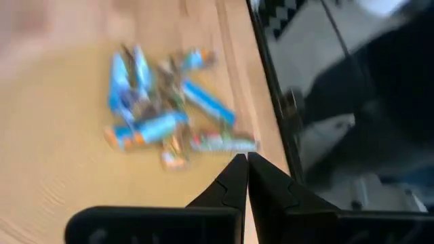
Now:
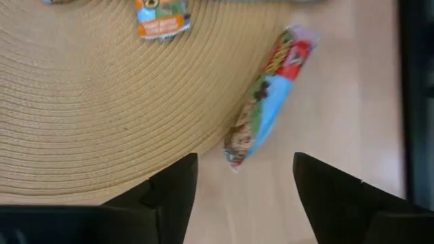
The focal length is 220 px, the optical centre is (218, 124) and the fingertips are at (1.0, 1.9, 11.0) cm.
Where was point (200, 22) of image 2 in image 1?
[194, 160]
